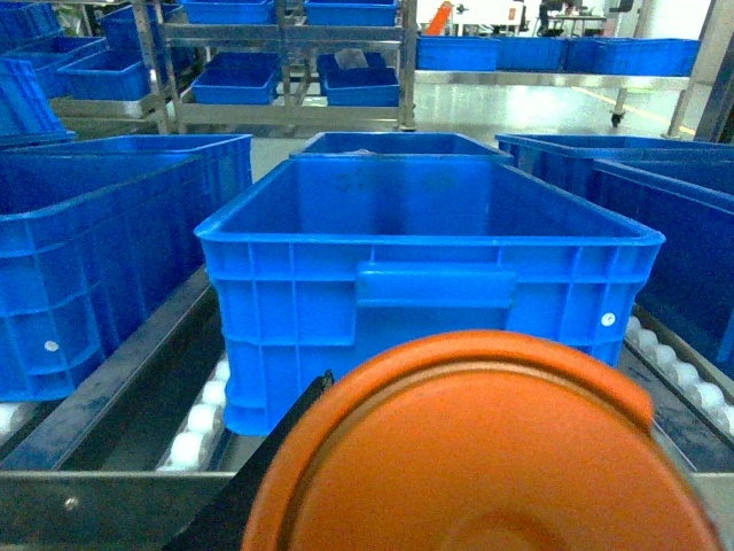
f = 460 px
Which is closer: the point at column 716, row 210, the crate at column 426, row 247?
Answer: crate at column 426, row 247
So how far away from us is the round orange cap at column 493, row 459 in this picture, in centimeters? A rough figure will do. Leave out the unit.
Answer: 8
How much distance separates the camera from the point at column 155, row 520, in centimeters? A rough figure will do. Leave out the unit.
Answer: 31
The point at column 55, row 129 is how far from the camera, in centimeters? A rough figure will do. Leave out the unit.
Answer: 106
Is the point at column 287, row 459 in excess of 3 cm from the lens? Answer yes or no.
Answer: Yes.
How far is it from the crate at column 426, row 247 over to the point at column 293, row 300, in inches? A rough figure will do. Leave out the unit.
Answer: 4
